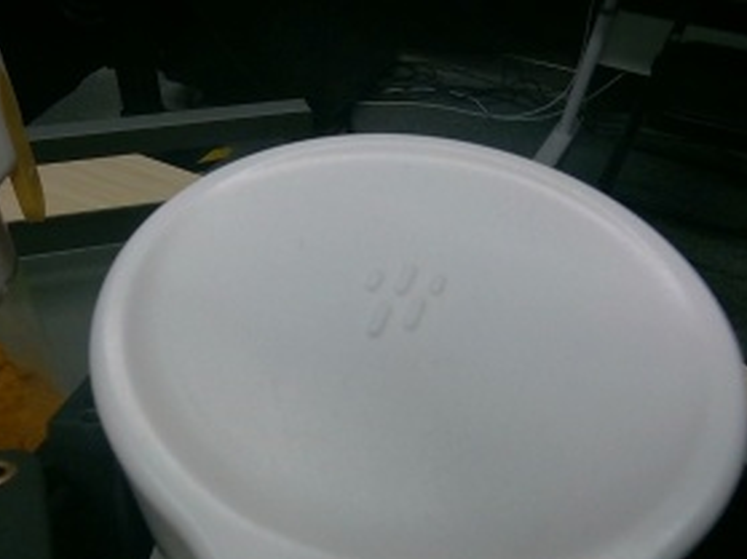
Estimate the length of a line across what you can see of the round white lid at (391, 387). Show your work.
Physical size ≈ 7.9 cm
Endpoints: (95, 387), (745, 387)
Size in the image = 745 − 95 = 650 px
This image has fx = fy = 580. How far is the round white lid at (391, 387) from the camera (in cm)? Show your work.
Distance from the camera = focal length × physical size ÷ size in the image = 580 × 7.9 ÷ 650 = 7.0 cm
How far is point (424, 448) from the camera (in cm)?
6.7
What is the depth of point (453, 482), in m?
0.064
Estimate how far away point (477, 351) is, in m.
0.075
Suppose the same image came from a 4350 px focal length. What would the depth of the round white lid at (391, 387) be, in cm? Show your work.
Distance from the camera = focal length × physical size ÷ size in the image = 4350 × 7.9 ÷ 650 = 52.9 cm
